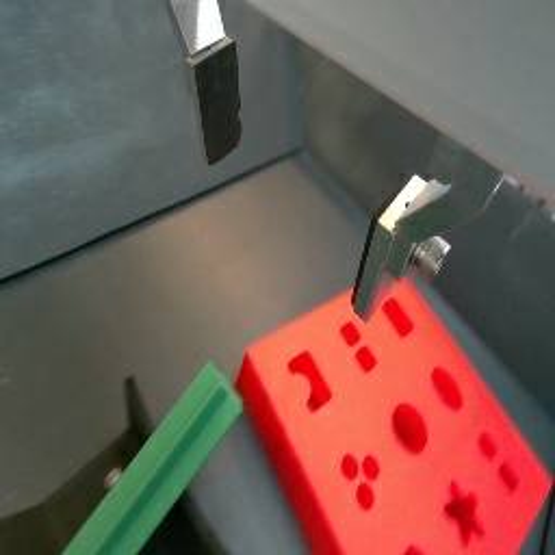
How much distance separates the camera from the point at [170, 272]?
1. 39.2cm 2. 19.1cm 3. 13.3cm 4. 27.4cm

1. 39.2cm

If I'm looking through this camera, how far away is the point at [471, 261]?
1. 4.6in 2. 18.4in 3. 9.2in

2. 18.4in

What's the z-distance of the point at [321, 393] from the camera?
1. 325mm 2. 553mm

1. 325mm

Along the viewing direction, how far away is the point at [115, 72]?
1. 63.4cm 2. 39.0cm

2. 39.0cm

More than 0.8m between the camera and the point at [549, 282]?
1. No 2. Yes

1. No

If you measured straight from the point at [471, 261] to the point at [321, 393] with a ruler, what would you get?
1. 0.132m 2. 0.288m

2. 0.288m

